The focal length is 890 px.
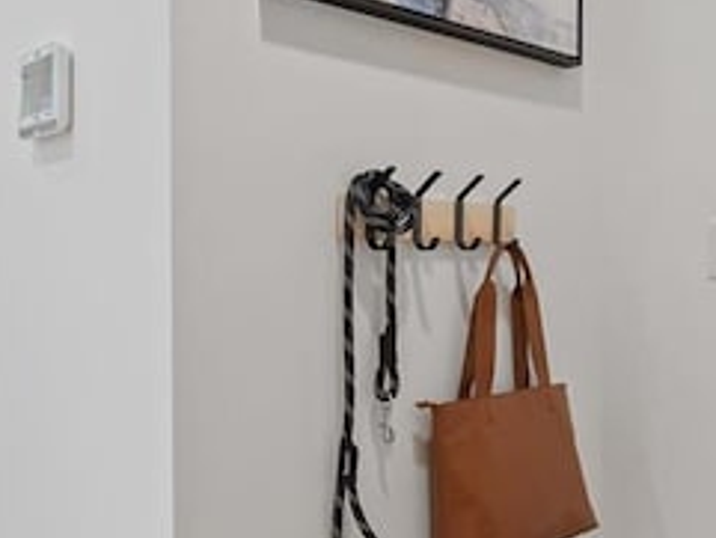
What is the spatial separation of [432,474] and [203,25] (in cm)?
85

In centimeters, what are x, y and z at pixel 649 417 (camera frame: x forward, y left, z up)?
(192, -65, -33)

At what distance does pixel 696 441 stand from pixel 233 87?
1215 millimetres

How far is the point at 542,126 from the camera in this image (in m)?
1.85

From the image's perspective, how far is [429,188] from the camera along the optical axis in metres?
1.61

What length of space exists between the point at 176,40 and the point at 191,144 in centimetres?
15

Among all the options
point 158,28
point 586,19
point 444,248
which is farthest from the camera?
point 586,19

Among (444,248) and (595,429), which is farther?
(595,429)

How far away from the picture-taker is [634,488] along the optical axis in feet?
6.41

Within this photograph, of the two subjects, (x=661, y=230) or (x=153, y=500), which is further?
(x=661, y=230)

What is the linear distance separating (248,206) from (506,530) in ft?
2.40

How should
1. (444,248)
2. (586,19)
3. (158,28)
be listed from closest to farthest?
(158,28), (444,248), (586,19)

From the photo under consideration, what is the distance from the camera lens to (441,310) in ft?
5.44

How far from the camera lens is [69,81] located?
1.55m

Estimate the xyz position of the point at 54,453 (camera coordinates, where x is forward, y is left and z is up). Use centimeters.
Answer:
(164, 54, -33)

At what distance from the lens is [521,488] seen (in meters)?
1.60

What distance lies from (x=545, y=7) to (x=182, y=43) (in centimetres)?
85

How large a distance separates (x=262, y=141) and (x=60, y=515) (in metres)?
0.78

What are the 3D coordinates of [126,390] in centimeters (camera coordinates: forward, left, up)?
(141, 36, -19)

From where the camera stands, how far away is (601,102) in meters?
1.97

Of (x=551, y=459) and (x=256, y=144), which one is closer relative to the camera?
(x=256, y=144)

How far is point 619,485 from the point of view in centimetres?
198

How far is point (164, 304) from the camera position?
1304 mm
